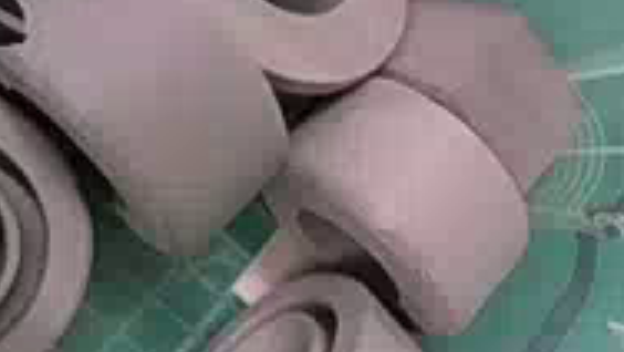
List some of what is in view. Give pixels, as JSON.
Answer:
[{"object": "ring", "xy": [58, 237]}]

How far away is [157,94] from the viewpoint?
192 millimetres

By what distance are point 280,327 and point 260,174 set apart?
0.075 metres

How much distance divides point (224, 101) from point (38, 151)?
62mm

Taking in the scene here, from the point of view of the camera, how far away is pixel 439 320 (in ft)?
0.823

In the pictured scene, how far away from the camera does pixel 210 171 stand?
207 mm

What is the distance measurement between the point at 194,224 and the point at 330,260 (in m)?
0.090

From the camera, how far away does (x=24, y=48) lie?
185 millimetres

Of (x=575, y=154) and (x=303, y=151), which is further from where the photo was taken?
(x=575, y=154)

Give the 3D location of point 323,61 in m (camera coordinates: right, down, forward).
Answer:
(0.004, -0.038, 0.239)

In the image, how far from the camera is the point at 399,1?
0.869 ft

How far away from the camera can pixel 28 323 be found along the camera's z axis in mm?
219

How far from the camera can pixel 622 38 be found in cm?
24.6

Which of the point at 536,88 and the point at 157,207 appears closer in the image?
the point at 157,207

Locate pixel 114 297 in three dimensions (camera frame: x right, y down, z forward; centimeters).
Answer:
(-7.9, 4.8, 28.6)

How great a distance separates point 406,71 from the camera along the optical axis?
0.255 meters

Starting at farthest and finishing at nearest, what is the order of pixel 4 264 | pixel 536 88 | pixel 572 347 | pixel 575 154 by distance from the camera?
pixel 575 154 → pixel 536 88 → pixel 572 347 → pixel 4 264
